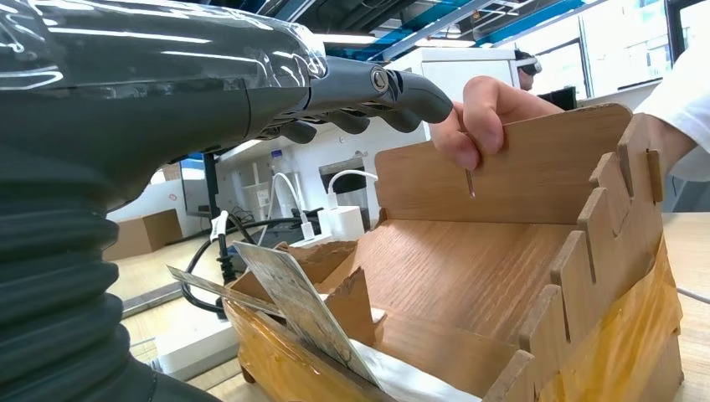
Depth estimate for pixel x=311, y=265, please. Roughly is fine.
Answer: 260 mm
